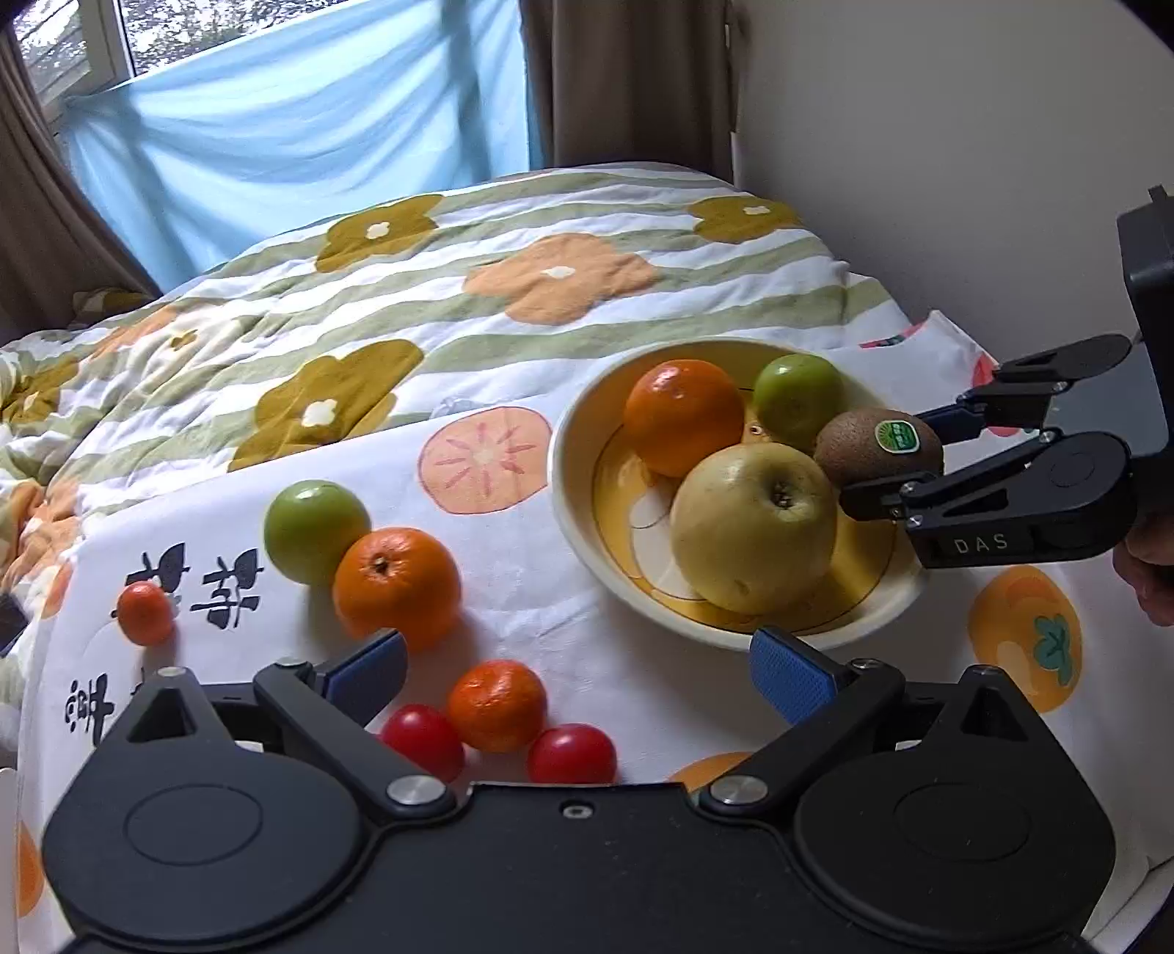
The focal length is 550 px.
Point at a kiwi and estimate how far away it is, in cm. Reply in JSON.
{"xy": [866, 442], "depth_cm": 21.9}
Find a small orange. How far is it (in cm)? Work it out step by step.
Pixel: (682, 412)
Edges: (631, 445), (733, 381)
Apparent size = sqrt((733 - 631)**2 + (445 - 381)**2) = 120 px
Physical size ~ 6.0 cm
Depth = focal length * physical size / apparent size = 550 * 6.0 / 120 = 27.5 cm
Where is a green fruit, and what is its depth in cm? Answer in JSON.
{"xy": [315, 521], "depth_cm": 23.5}
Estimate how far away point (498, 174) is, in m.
1.339
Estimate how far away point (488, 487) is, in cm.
29.9
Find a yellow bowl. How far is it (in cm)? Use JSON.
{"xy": [609, 505], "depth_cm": 27.6}
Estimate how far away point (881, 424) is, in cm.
21.9
